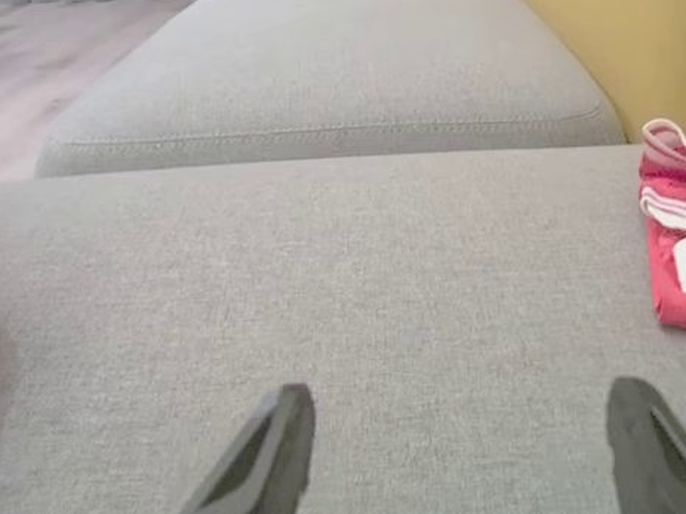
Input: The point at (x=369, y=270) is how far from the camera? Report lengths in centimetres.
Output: ~31.9 centimeters.
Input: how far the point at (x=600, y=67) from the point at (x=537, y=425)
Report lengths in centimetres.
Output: ~69.7 centimeters.
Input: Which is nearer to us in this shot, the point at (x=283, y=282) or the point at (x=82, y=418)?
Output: The point at (x=82, y=418).
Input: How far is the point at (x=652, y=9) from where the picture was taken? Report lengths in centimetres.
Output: ~66.4 centimeters.
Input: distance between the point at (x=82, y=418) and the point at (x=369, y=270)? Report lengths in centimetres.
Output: ~12.8 centimeters.
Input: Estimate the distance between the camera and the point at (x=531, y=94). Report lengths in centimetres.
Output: ~69.8 centimeters.
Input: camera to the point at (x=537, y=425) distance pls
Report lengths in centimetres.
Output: ~22.6 centimeters.
